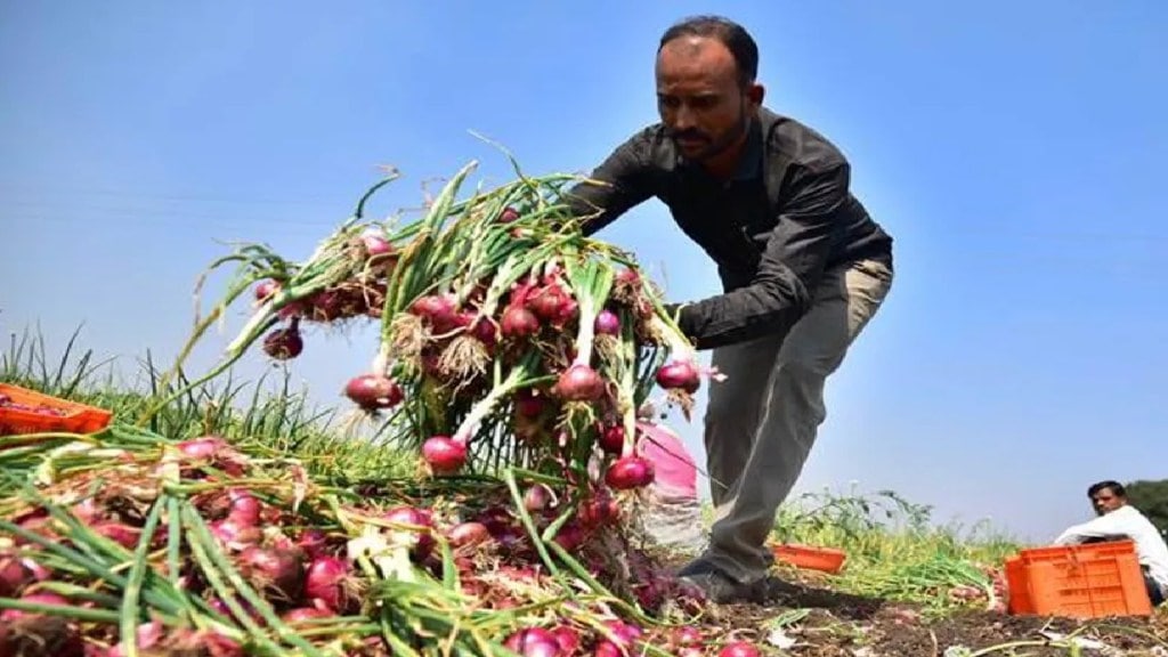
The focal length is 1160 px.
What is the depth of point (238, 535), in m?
1.625
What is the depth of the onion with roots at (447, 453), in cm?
220.3
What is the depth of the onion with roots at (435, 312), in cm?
228.5
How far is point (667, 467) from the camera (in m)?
5.562
